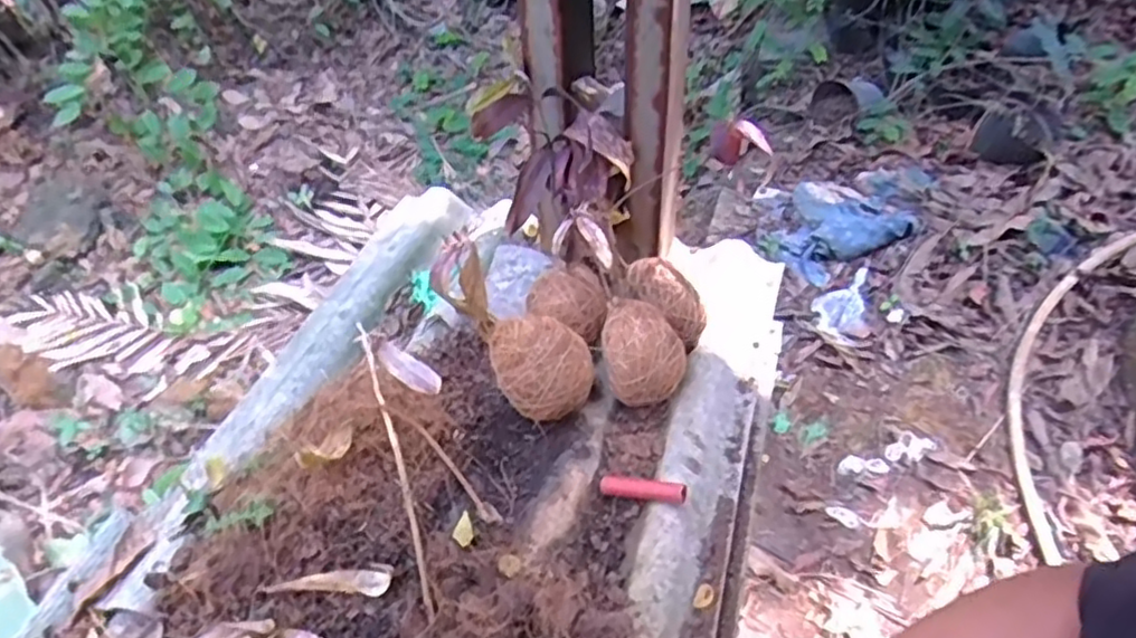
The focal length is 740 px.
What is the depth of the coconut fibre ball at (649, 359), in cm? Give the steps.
Edges: (637, 299), (637, 407)
Physical span ≈ 8.0 cm
Span in the image = 407 − 299 = 108 px
Depth = focal length × physical span / span in the image = 740 × 8.0 / 108 = 54.8 cm
